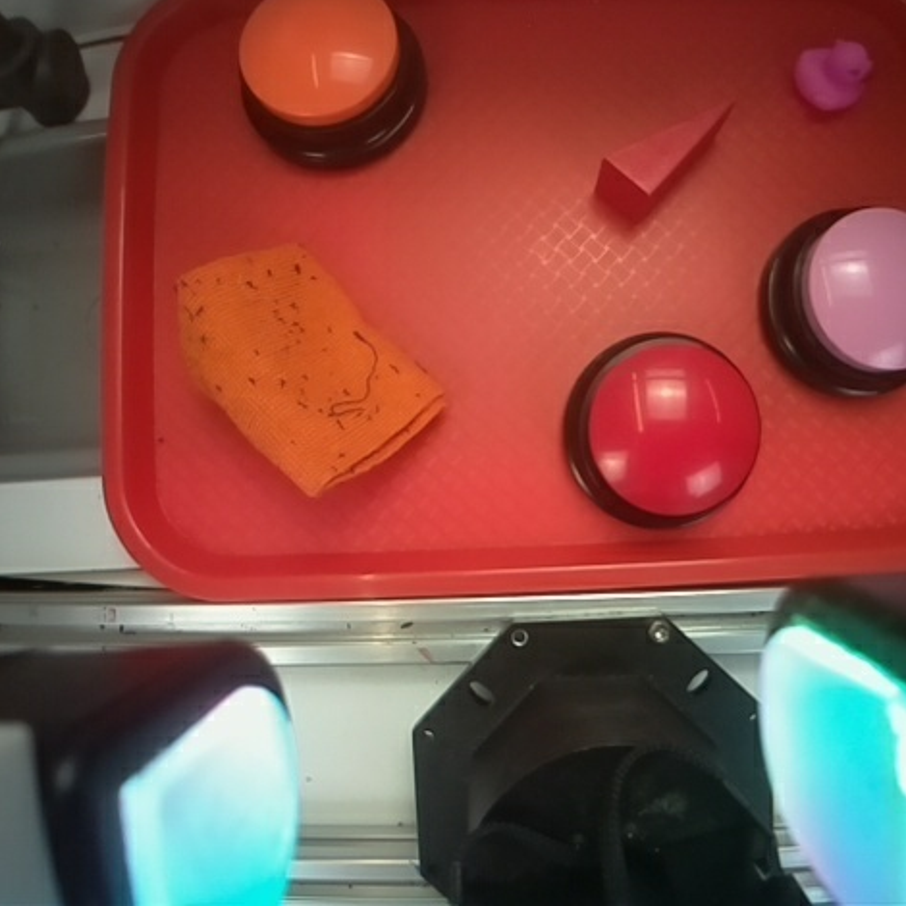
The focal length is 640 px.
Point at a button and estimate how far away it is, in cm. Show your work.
Position in the image: (326, 64)
Endpoints: (239, 53), (399, 53)
Size in pixels = 399 − 239 = 160 px
True size ≈ 6.8 cm
Depth = focal length × true size ÷ size in pixels = 640 × 6.8 ÷ 160 = 27.2 cm
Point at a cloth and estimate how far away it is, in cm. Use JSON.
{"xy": [299, 369], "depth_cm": 24.5}
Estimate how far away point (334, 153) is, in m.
0.276
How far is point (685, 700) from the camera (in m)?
0.256
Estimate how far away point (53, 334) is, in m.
0.287
